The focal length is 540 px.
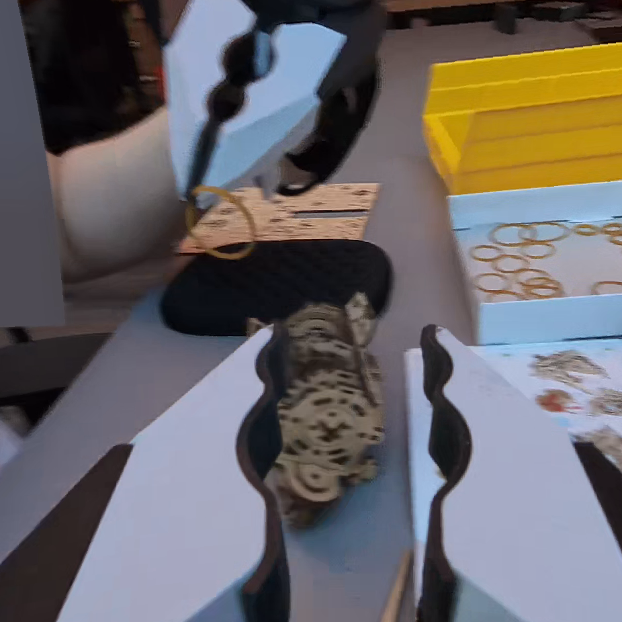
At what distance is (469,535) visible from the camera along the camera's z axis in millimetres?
71

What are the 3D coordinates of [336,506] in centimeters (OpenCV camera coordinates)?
(1.4, 10.3, 26.8)

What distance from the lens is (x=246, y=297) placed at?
16.85 inches

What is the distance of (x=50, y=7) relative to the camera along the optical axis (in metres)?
2.464

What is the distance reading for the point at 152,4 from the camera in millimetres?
1209

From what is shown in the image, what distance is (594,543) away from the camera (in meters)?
0.068

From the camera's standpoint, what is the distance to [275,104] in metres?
0.215

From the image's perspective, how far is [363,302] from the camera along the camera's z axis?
301 millimetres

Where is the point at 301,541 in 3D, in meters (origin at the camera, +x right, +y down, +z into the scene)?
(-0.004, 0.115, 0.254)

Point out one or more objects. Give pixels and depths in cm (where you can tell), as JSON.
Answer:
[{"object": "assembled wooden model", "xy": [326, 422], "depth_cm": 24.5}, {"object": "white box", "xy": [612, 310], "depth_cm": 33.3}, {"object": "rubber band", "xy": [218, 254]}, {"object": "wooden parts sheet", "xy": [305, 213], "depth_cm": 59.4}]

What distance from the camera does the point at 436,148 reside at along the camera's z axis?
0.594 meters
